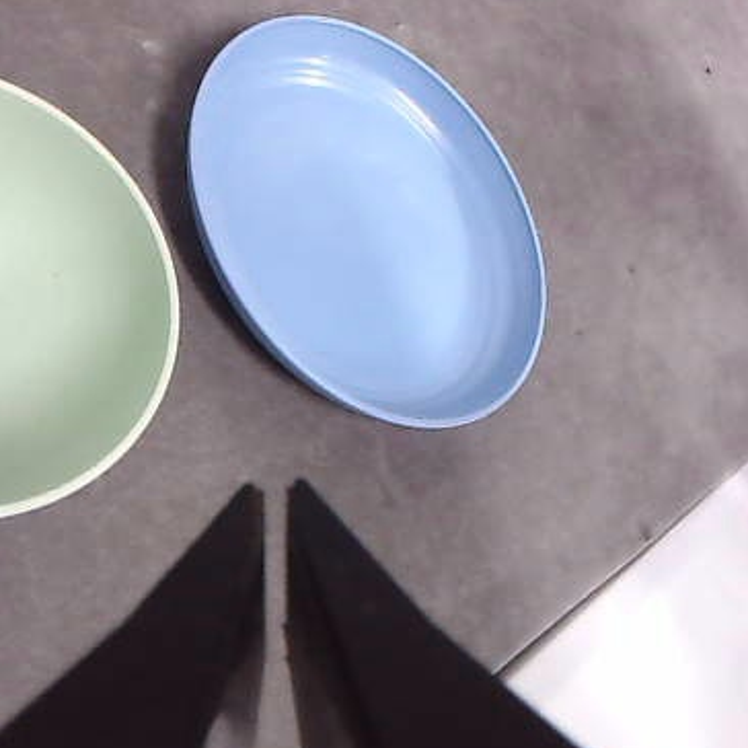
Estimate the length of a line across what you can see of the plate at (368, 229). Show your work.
Real size ≈ 19.6 cm
Edges: (239, 35), (490, 411)
Apparent size = √((490 - 239)² + (411 - 35)²) = 452 px
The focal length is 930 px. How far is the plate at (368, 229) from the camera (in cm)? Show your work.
Depth = focal length · real size / apparent size = 930 · 19.6 / 452 = 40.3 cm
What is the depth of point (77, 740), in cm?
6.9
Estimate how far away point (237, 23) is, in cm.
44.7
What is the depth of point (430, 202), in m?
0.467
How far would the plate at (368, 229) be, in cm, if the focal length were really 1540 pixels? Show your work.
Depth = focal length · real size / apparent size = 1540 · 19.6 / 452 = 66.8 cm
